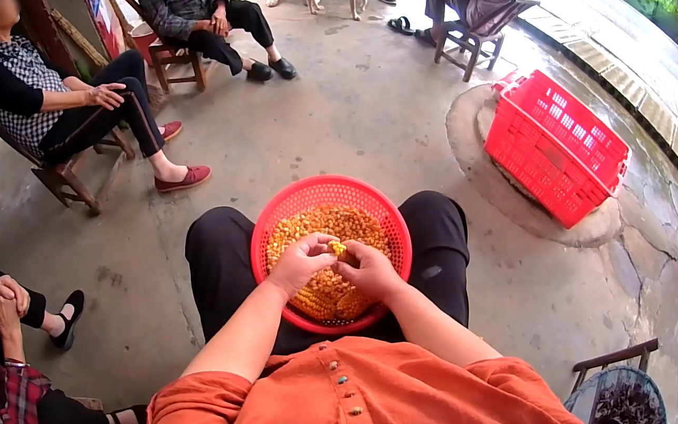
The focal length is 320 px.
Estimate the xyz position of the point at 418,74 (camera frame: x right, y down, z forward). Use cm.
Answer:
(48.6, -80.7, 175.6)

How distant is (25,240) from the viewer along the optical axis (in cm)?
101.7

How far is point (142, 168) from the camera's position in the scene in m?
1.270

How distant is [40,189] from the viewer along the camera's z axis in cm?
116.6

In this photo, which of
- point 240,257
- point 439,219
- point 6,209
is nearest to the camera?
point 240,257

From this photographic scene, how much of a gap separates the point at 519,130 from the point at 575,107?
496 millimetres

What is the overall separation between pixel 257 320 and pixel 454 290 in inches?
13.88

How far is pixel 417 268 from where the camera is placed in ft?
1.881

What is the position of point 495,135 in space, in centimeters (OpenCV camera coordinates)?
(68.3, -32.0, 125.5)

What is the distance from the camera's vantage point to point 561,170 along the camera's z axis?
41.83 inches

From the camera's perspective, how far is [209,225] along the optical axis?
57.4 cm

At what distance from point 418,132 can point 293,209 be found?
0.985m

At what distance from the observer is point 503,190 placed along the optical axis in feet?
4.314

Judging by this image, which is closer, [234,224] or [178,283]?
[234,224]

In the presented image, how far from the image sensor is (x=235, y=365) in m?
0.385

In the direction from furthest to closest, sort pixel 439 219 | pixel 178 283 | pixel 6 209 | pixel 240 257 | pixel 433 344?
pixel 6 209 → pixel 178 283 → pixel 439 219 → pixel 240 257 → pixel 433 344

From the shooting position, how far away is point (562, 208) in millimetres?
1159

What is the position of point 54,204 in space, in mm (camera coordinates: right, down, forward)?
(-1386, -19, 1123)

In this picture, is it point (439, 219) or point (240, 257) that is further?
point (439, 219)

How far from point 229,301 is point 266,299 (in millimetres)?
86

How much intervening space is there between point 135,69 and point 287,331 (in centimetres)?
116.6

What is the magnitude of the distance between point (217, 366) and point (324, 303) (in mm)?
242

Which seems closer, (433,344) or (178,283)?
(433,344)
